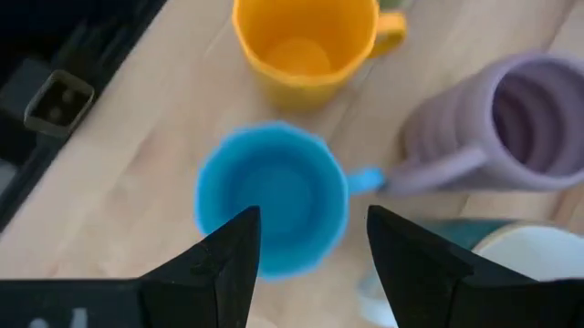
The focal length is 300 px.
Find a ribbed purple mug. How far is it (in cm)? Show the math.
Position in the image: (520, 123)
Opposite edges: (481, 70), (485, 190)
Size in pixels = sqrt((485 - 481)^2 + (190 - 70)^2) = 120 px
Actual size ≈ 8.1 cm
Distance from the camera = focal length * actual size / size in pixels = 300 * 8.1 / 120 = 20.2 cm
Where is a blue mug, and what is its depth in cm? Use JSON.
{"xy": [272, 197], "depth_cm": 24.4}
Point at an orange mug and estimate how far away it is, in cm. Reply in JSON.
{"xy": [306, 46], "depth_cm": 27.1}
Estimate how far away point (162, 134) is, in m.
0.265
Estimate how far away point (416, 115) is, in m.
0.257
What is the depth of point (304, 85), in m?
0.181
